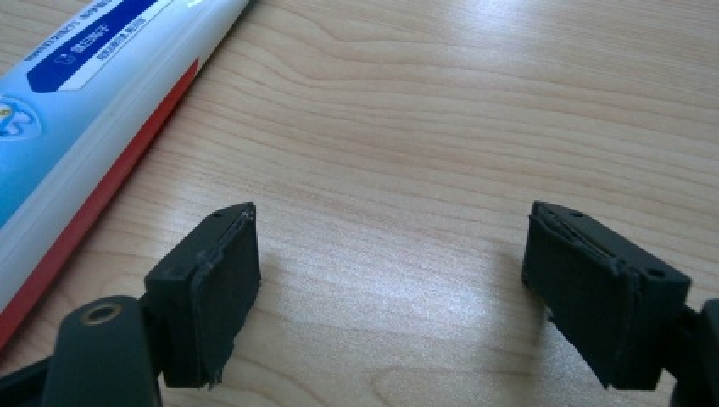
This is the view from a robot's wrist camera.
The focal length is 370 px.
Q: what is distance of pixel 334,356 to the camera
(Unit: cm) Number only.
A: 9.5
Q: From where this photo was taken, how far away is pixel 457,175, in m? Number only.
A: 0.122
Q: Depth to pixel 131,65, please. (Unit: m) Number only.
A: 0.113
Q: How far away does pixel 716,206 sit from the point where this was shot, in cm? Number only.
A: 11.5
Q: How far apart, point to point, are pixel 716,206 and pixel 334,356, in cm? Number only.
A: 12.6
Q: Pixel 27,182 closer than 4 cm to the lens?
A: nope
